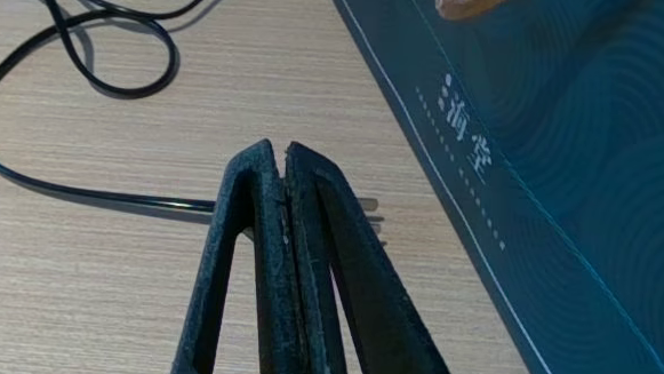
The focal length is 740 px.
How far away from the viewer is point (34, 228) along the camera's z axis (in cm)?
28.1

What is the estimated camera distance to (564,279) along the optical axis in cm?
24.0

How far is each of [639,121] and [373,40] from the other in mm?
177

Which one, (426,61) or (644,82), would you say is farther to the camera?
(426,61)

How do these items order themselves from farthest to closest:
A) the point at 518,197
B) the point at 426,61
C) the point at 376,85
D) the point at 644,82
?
the point at 376,85 → the point at 426,61 → the point at 518,197 → the point at 644,82

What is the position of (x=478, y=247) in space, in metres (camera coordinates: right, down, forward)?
(0.053, 0.022, 0.288)

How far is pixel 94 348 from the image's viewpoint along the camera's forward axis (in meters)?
0.250

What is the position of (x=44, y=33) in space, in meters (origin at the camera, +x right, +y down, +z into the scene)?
(-0.147, -0.079, 0.365)

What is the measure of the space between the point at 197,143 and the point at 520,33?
0.482 feet

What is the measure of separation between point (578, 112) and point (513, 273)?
0.069m

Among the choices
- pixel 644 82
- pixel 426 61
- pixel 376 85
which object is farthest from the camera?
pixel 376 85

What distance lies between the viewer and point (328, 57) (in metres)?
0.377

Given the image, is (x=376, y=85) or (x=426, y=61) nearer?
(x=426, y=61)

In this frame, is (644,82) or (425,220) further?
(425,220)

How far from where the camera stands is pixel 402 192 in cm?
31.8

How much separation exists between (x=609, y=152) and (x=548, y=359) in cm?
7.8

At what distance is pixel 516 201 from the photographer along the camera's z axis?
0.259m

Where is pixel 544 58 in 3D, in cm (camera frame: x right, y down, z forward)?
(6.1, -3.8, 23.2)

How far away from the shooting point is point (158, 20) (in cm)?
38.1

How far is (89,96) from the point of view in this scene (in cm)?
33.8

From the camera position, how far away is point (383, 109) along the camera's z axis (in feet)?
1.159

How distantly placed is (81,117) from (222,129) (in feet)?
0.212

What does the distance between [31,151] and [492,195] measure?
0.624 ft
